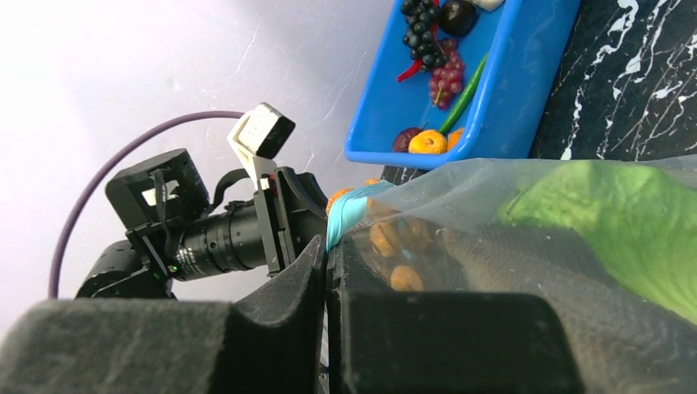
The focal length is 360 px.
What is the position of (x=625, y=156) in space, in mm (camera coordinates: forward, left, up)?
(339, -266, 43)

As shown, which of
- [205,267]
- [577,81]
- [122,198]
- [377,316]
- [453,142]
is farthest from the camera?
[453,142]

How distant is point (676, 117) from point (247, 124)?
37.8 centimetres

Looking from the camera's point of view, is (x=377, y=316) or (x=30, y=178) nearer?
(x=377, y=316)

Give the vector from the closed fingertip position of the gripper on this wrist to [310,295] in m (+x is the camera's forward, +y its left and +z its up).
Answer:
(-0.060, 0.001, -0.007)

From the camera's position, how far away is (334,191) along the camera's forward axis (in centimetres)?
75.1

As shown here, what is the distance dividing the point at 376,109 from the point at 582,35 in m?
0.309

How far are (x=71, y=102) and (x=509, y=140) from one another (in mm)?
639

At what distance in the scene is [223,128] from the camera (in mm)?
642

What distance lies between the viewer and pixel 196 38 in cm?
60.1

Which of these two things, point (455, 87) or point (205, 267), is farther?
point (455, 87)

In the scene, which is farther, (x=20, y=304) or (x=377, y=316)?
(x=20, y=304)

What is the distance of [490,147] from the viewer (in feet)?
1.261

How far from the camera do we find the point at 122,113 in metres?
0.579

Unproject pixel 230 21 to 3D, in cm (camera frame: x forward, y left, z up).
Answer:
(61.7, 20.6, 31.2)

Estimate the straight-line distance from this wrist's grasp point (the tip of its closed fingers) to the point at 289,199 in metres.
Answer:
0.152

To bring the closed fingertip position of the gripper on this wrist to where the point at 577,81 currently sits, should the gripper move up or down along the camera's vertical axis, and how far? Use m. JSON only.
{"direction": "up", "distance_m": 0.155}

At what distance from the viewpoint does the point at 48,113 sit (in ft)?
1.780

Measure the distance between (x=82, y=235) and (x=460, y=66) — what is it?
0.687m

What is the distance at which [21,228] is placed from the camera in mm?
557

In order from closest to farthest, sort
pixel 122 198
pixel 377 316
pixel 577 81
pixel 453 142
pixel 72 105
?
pixel 377 316
pixel 122 198
pixel 577 81
pixel 453 142
pixel 72 105

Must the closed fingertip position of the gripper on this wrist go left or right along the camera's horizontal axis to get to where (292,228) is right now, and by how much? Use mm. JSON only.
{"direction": "left", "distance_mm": 38}

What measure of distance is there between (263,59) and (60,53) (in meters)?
0.306

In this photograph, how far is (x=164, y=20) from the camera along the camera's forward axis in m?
0.578

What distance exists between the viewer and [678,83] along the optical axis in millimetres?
320

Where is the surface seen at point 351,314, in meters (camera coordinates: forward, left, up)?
(0.037, 0.000, -0.012)

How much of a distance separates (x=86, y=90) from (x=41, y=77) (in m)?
0.057
